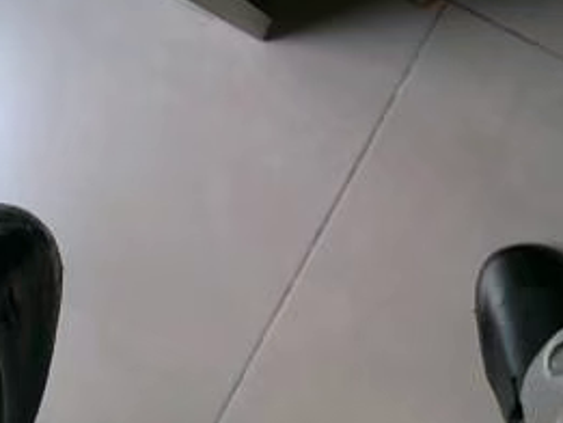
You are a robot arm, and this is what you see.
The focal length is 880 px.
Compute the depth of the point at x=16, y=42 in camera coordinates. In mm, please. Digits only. 686
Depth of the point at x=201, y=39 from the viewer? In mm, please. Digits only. 651
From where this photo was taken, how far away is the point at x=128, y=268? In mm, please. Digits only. 683
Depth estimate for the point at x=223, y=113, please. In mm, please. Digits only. 653
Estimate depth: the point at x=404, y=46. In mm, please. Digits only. 623
